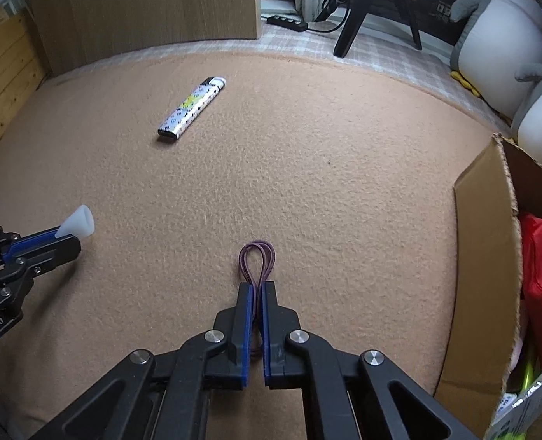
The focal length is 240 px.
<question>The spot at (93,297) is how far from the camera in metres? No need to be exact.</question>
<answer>0.13</answer>
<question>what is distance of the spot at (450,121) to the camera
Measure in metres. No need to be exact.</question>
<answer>0.19</answer>
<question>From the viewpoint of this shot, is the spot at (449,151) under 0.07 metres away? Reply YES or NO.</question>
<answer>NO</answer>
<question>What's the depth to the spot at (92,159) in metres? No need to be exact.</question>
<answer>0.18</answer>
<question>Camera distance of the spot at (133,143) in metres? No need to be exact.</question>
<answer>0.19</answer>
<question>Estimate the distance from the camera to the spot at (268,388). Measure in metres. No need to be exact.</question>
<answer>0.11</answer>
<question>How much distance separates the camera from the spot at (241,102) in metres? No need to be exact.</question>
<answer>0.20</answer>
